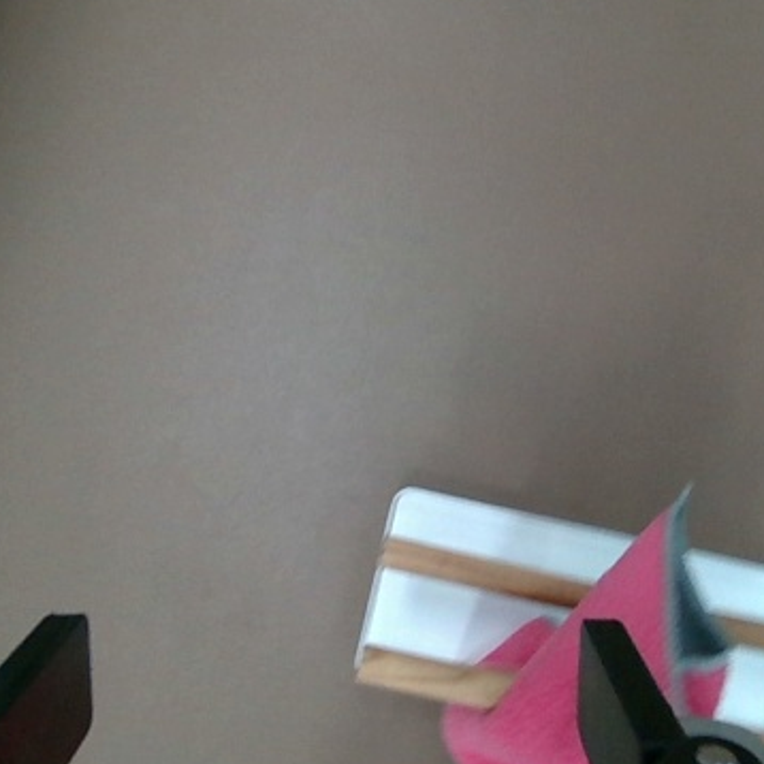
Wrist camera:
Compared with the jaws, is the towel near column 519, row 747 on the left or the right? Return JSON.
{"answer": "right"}
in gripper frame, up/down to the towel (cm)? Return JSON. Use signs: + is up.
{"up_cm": -11.5}
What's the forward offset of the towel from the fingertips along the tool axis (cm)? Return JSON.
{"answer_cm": 14.1}
